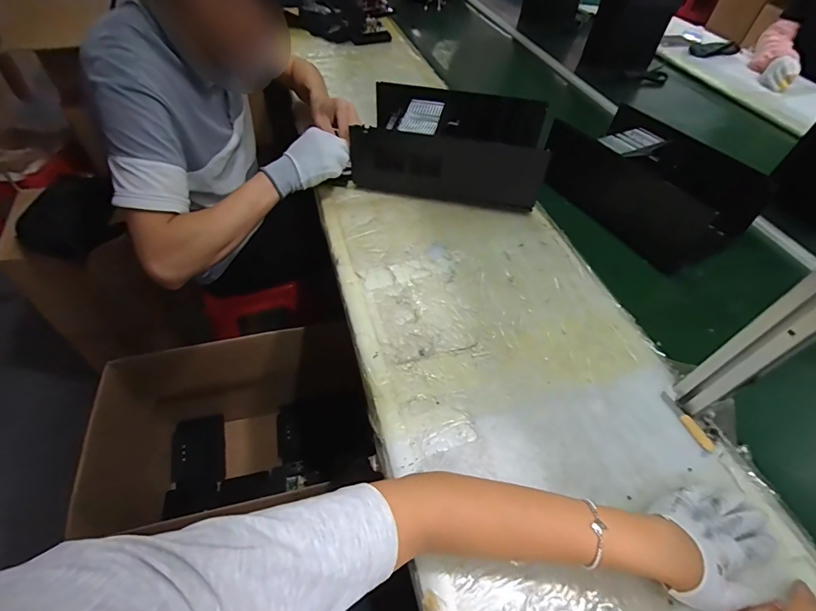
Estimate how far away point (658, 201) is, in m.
0.72
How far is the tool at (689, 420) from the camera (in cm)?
50.9
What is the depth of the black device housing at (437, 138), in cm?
79.9
